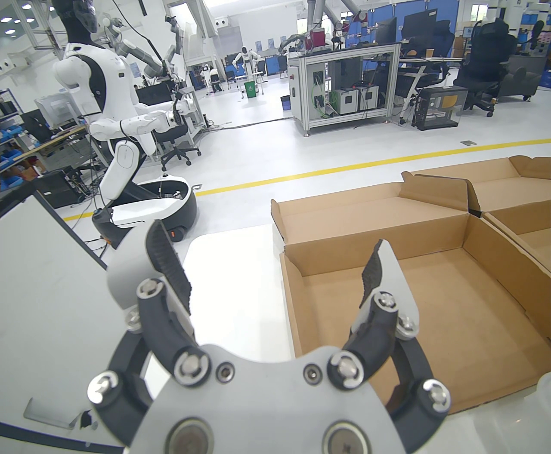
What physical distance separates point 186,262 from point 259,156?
231.1cm

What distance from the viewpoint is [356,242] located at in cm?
33.1

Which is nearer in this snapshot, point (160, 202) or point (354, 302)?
point (354, 302)

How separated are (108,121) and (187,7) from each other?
5.846 m

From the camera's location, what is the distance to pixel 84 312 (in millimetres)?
441

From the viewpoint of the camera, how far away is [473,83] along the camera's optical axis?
7.882ft

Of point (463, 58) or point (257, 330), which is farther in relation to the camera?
point (463, 58)

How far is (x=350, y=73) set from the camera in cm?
272.5

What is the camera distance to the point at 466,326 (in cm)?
24.8

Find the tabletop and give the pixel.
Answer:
(232, 279)

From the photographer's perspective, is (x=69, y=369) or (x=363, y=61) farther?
(x=363, y=61)

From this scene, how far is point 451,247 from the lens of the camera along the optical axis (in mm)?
339

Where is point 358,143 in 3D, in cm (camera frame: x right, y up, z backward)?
(103.2, 98.8, -233.1)

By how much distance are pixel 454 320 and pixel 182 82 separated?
485.2 cm

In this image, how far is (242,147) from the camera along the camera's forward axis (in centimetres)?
288.3

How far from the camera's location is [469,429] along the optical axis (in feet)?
0.598

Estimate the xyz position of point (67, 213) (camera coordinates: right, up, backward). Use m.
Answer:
(-2.387, 0.202, -2.323)

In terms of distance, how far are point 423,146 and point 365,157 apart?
0.618 m
